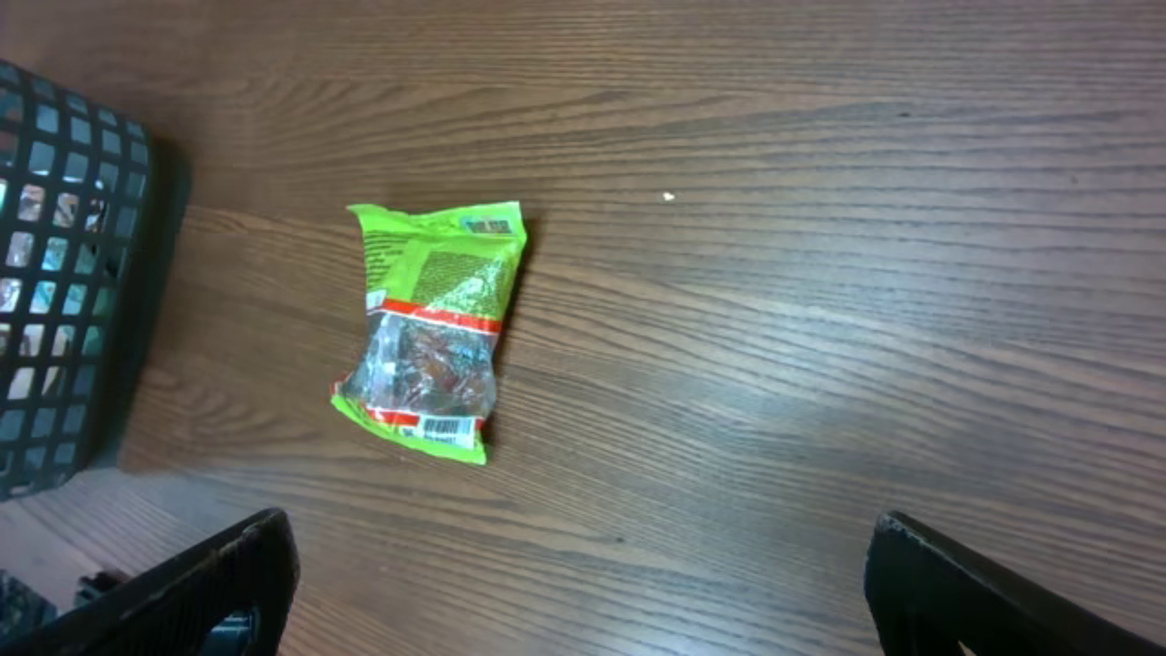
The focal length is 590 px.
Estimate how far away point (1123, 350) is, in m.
0.277
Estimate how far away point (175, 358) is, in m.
0.556
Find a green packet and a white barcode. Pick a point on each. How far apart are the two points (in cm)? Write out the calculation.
Green packet: pixel (443, 256), depth ≈ 40.0 cm
White barcode: pixel (443, 429), depth ≈ 40.0 cm
Offset across the image ≈ 11.7 cm
Depth offset = 40.0 - 40.0 = 0.0 cm
Distance = √(offset across the image² + depth offset²) = √(11.7² + 0.0²) = 11.7 cm
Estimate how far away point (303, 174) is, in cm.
50.7
